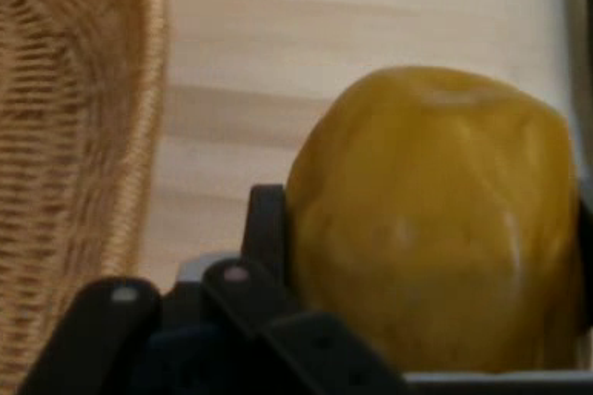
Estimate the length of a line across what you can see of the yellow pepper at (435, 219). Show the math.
True size: about 4.9 cm
Endpoints: (289, 227), (576, 212)
Size in pixels = sqrt((576 - 289)^2 + (227 - 212)^2) = 287 px
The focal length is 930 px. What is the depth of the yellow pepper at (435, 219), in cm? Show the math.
Depth = focal length * true size / size in pixels = 930 * 4.9 / 287 = 15.9 cm
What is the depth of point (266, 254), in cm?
15.1
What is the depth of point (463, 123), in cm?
15.6
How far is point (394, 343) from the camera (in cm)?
14.5
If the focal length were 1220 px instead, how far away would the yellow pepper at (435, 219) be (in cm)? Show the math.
Depth = focal length * true size / size in pixels = 1220 * 4.9 / 287 = 20.8 cm
